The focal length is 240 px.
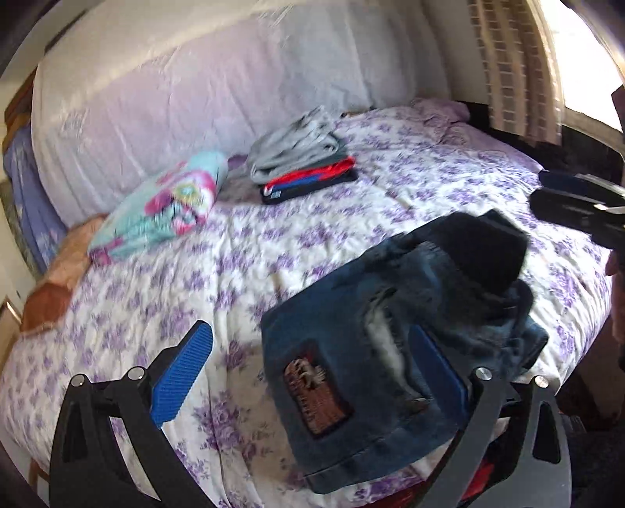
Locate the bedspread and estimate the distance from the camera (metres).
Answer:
[242,266], 0.396 metres

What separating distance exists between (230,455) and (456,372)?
8.30 inches

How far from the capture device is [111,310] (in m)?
0.357

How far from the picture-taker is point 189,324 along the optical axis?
288mm

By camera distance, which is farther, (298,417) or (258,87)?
(258,87)

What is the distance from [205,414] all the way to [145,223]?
520 millimetres

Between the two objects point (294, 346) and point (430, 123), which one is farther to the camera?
point (430, 123)

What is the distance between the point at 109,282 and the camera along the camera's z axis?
440mm

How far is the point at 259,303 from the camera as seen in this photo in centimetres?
32.1

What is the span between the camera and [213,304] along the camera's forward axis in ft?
1.095

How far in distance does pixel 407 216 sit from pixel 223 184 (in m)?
0.631

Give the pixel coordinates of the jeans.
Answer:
(351, 375)

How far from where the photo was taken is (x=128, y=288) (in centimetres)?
40.8

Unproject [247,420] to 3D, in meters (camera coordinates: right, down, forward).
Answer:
(-0.061, 0.159, 0.190)

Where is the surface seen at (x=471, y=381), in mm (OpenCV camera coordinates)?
(56, 43, 61)

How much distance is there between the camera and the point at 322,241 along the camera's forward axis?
0.404m

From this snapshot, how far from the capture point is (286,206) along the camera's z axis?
547 mm

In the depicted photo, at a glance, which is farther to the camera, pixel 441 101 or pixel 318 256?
pixel 441 101

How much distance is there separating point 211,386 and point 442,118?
1.038 m
